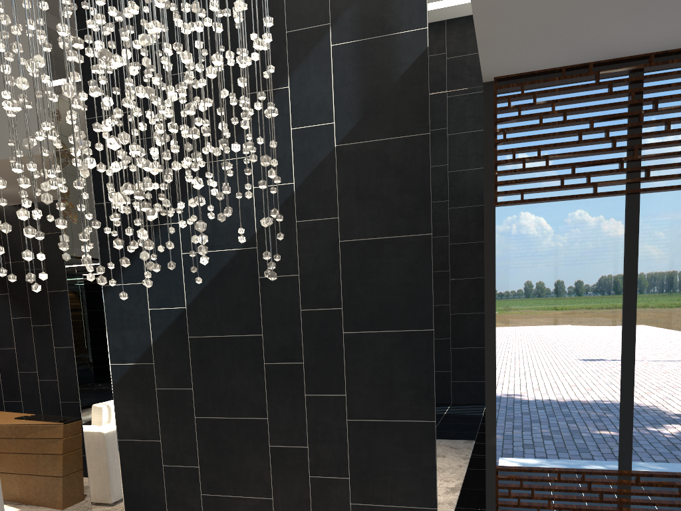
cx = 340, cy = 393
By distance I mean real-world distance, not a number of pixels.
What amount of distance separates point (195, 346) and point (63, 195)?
4.74 ft

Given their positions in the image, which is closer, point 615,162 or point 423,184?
point 615,162

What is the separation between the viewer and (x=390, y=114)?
332 cm

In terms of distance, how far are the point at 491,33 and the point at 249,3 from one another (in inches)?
67.2

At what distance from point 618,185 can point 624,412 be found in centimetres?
121

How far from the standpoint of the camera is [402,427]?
3578 millimetres

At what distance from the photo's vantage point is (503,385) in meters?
3.36

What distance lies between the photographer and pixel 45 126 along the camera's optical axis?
7.09 feet

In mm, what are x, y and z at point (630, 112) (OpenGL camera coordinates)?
(1455, 1406, -2875)

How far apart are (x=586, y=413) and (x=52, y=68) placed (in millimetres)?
4146

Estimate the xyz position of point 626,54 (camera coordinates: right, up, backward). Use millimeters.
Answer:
(1410, 1666, -2825)

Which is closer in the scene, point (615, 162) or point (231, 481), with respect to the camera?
point (615, 162)

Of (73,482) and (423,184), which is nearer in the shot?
(423,184)

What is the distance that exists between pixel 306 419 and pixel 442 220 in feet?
4.89

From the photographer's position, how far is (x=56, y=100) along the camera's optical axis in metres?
2.77

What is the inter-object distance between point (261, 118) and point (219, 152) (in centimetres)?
142

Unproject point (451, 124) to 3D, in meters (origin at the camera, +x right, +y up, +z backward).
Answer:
(0.62, 1.51, -3.23)

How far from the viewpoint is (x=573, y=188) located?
3.03m

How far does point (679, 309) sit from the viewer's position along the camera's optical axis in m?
3.04

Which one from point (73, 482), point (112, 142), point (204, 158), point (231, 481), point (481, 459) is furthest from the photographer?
point (73, 482)

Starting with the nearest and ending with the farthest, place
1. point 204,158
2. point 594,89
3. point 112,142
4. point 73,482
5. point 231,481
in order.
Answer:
1. point 112,142
2. point 594,89
3. point 204,158
4. point 231,481
5. point 73,482

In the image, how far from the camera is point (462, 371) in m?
3.42

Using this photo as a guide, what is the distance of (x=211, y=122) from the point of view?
364 cm
